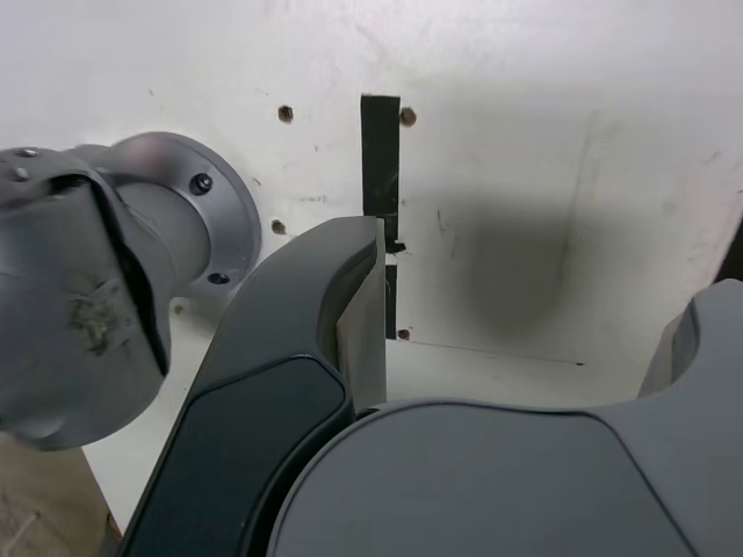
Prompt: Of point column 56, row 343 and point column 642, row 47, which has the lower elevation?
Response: Point column 642, row 47.

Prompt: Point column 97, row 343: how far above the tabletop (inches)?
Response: Approx. 4.7 inches.

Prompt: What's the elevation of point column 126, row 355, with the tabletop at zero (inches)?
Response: Approx. 4.3 inches.

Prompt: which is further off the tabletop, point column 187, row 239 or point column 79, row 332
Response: Point column 79, row 332.

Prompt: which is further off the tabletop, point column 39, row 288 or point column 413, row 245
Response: Point column 39, row 288.

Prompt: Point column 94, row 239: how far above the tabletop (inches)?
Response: Approx. 4.0 inches.

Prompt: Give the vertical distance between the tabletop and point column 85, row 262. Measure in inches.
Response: Approx. 4.3 inches.

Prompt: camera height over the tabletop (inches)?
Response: Approx. 9.5 inches.

